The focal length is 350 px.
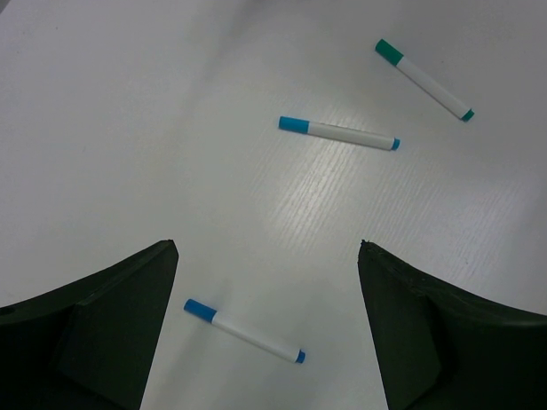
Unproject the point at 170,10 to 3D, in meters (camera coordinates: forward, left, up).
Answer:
(0.388, 0.114, 0.217)

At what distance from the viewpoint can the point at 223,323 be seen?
327 mm

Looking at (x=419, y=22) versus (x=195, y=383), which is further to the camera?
(x=419, y=22)

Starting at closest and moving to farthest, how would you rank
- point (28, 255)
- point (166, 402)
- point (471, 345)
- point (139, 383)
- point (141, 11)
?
1. point (471, 345)
2. point (139, 383)
3. point (166, 402)
4. point (28, 255)
5. point (141, 11)

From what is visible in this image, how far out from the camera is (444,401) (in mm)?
75

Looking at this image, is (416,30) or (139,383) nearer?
(139,383)

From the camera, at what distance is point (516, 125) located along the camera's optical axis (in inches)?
13.63

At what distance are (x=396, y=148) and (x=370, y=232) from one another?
8.9cm

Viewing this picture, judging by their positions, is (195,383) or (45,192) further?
(45,192)

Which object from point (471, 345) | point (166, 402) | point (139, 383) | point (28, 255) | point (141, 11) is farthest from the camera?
point (141, 11)

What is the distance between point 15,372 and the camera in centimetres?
6.1

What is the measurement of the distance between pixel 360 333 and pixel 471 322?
28.2cm

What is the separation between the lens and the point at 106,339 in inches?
3.61

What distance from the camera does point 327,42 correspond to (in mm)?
371

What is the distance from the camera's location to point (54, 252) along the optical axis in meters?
0.351

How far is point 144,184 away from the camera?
357 millimetres

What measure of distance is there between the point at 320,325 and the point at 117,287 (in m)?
0.261

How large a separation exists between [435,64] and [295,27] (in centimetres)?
15.4

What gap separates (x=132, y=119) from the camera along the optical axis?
1.211 ft

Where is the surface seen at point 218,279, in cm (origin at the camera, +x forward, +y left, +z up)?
(33.8, 5.4, -7.3)

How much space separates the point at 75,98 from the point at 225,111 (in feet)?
0.539

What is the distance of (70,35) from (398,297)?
17.60 inches

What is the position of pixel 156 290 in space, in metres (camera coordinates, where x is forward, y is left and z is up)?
(0.129, 0.043, -0.032)
